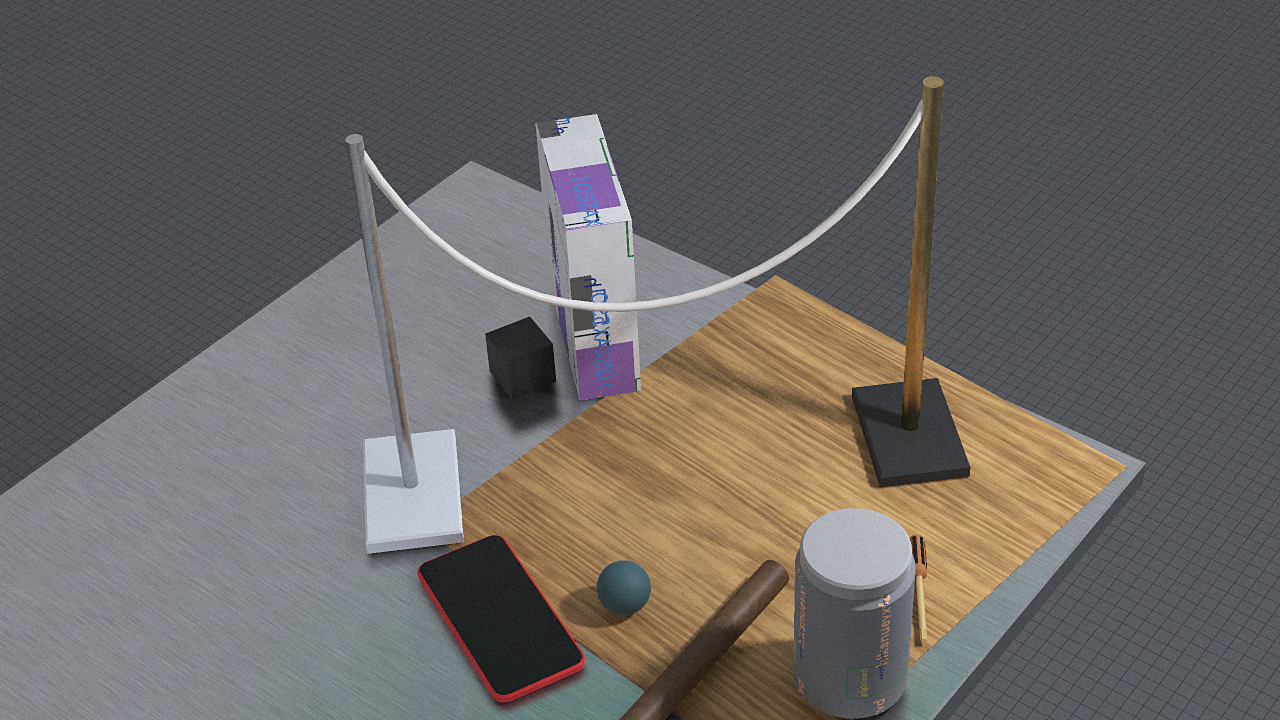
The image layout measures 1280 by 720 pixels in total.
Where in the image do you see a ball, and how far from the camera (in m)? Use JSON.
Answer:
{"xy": [623, 587], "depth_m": 1.507}

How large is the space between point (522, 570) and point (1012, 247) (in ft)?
5.164

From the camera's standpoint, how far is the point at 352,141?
4.610ft

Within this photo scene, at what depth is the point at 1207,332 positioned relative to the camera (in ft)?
9.147

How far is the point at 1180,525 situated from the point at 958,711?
43.2cm

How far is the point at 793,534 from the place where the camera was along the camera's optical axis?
1594 mm

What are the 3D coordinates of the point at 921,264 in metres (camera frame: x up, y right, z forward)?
(0.075, 0.222, 1.541)

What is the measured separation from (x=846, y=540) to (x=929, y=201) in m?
0.285

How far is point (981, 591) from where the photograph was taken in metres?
1.539

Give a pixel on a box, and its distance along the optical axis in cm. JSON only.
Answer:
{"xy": [589, 254], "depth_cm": 162.3}

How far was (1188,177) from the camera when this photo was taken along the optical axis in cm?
306.9

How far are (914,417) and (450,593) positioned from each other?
41.8 cm

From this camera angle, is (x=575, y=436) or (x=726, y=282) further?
(x=575, y=436)

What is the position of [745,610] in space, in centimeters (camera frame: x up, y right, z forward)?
(-19.3, 8.1, 150.3)

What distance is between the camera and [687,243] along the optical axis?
299.4 centimetres

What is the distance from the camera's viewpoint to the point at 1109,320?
9.241 feet

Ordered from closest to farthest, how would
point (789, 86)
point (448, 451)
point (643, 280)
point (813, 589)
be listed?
point (813, 589), point (448, 451), point (643, 280), point (789, 86)

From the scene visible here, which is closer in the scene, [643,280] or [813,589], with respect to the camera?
[813,589]

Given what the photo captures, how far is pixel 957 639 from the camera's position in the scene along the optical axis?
1504 millimetres
